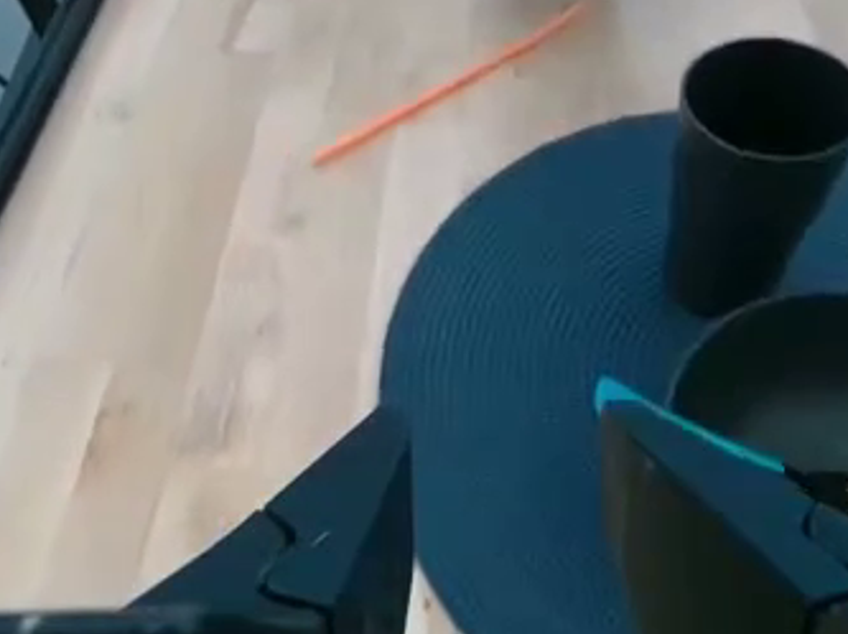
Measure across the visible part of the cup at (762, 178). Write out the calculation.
True size ≈ 6.5 cm
Edge pixels: (674, 169), (831, 186)
Size in the image = √((831 - 674)² + (186 - 169)²) = 158 px
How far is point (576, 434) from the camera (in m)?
0.412
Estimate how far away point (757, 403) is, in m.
0.378
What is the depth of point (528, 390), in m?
0.428
